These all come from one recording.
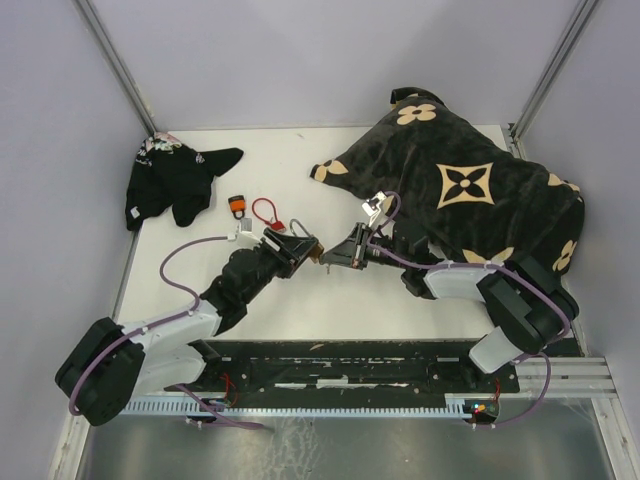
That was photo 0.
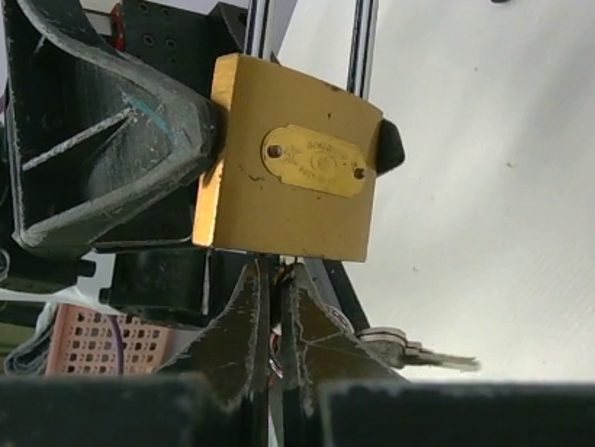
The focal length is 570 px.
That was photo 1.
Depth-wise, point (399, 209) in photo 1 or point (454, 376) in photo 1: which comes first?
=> point (454, 376) in photo 1
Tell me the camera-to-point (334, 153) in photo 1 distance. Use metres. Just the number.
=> 0.145
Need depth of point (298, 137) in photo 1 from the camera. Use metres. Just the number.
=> 0.137
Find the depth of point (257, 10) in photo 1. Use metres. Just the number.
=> 0.138
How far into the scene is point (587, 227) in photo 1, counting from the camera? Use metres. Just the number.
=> 0.241
